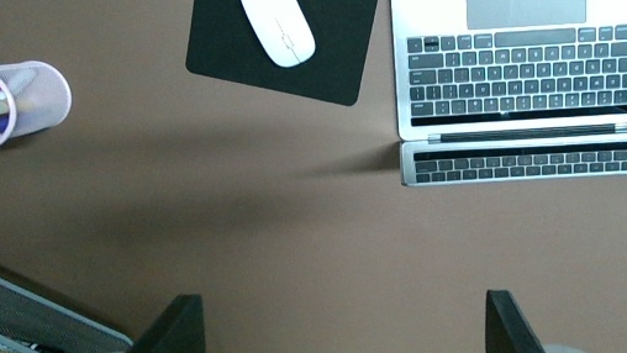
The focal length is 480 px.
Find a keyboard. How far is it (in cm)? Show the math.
Location: (465, 77)
Opposite edges: (526, 31), (531, 114)
Size in pixels = √((531 − 526)² + (114 − 31)²) = 83 px
Real size ≈ 9.7 cm
Depth = focal length × real size / size in pixels = 480 × 9.7 / 83 = 56.1 cm
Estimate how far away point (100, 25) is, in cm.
55.5
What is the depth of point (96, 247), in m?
0.60
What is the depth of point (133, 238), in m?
0.60
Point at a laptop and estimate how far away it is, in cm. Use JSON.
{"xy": [526, 46], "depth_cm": 54.4}
